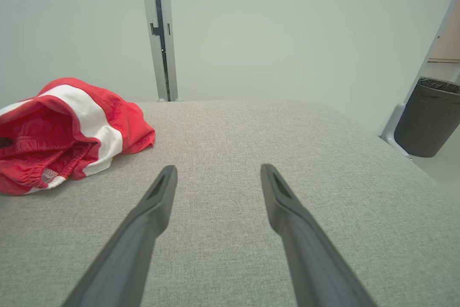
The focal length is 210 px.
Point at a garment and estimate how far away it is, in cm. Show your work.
Position in the image: (65, 128)
Endpoints: (35, 96), (77, 179)
Span in the image = √((77 - 35)² + (179 - 96)²) = 93 px
True span ≈ 10.2 cm
Distance = focal length × true span / span in the image = 210 × 10.2 / 93 = 23.0 cm
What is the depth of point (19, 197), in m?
0.236
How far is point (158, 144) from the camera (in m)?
0.322
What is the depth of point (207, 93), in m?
0.863
